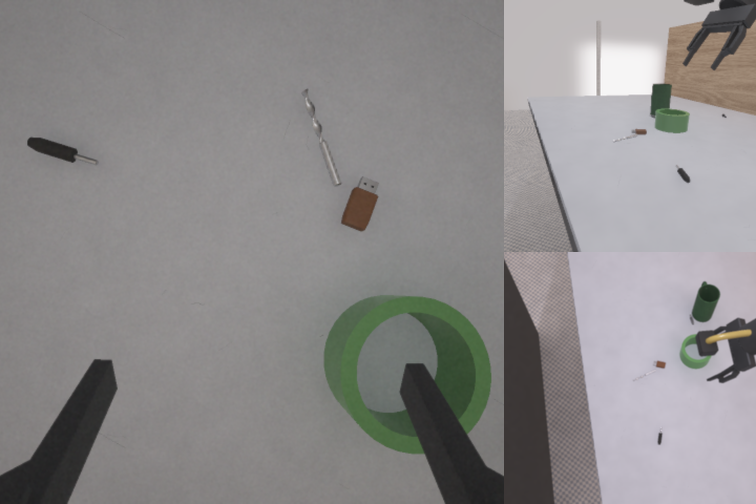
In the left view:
Of the point at (418, 60) and the point at (481, 391), which is a longer way from the camera? Answer in a sentence. -> I think the point at (418, 60).
How far is the plug located at (360, 204) from me, looking through this camera in inches? Tell me briefly. -> 11.6 in.
Out of the point at (309, 16) and the point at (339, 329), which one is the farther away? Answer in a sentence. -> The point at (309, 16) is the farther one.
distance from camera to the point at (473, 260) in inches? Tell me briefly. -> Roughly 12.0 in.
What's the distance to the point at (264, 88) from the camera position in inches? Tell me briefly. -> About 12.2 in from the camera.
